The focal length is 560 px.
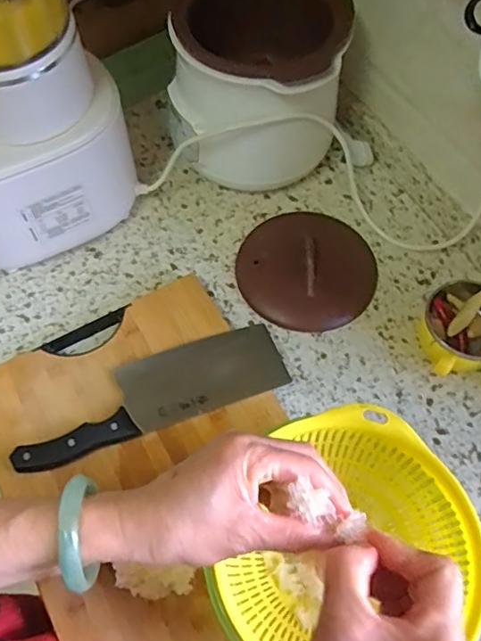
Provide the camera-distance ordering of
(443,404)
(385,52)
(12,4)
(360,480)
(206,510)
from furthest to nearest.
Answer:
(385,52), (443,404), (360,480), (12,4), (206,510)

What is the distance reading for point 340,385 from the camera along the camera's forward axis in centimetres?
63.2

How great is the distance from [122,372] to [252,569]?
0.24m

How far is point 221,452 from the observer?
0.32 meters

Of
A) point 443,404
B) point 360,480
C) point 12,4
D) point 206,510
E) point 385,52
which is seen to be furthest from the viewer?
point 385,52

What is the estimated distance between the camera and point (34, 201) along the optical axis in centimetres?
59.6

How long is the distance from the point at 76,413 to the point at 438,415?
392mm

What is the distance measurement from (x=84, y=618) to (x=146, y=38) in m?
0.77

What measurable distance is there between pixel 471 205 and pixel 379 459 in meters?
0.33

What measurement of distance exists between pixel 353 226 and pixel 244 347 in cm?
24.0

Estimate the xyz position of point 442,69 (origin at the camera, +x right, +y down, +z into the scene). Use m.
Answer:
(0.219, -0.274, 0.632)

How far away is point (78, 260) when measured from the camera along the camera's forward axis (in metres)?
0.70

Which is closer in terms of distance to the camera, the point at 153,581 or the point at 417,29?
the point at 153,581

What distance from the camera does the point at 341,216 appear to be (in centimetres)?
75.1

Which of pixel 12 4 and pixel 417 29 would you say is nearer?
pixel 12 4

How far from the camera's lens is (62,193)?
607mm

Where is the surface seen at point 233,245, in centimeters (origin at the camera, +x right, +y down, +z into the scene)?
(-1.0, -9.5, 71.6)

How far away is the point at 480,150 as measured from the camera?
63.4cm

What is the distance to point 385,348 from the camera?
2.155 ft

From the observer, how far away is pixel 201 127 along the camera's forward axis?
67.4 cm

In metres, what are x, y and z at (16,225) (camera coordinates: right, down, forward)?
(-0.251, -0.105, 0.613)

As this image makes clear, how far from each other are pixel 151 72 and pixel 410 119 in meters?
0.40

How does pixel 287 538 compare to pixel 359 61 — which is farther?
pixel 359 61
